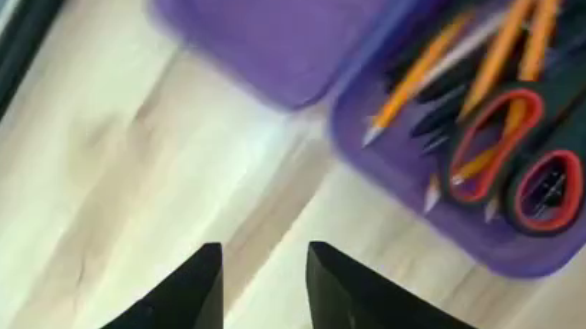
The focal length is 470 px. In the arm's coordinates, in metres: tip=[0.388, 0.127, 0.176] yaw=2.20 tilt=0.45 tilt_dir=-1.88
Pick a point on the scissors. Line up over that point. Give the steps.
Scissors: pixel (572, 100)
Going straight down, the gripper lands at: (326, 216)
Error right in the picture ≈ 0.119 m
Error up in the picture ≈ 0.060 m
Picture right, in the arm's axes = (cos(yaw), sin(yaw)) = (cos(2.20), sin(2.20)) = (-0.589, 0.808)
Picture up, in the arm's axes = (-sin(yaw), cos(yaw)) = (-0.808, -0.589)
Move = error right × picture right + error up × picture up = 0.119 × (-0.589, 0.808) + 0.060 × (-0.808, -0.589) = (-0.119, 0.061) m
New position = tip + move = (0.388, 0.127) + (-0.119, 0.061) = (0.269, 0.188) m
Length of the move = √((-0.119)² + 0.061²) = 0.134 m
Already lined up (within 0.02 m)? 0.134 ≥ 0.02, so no
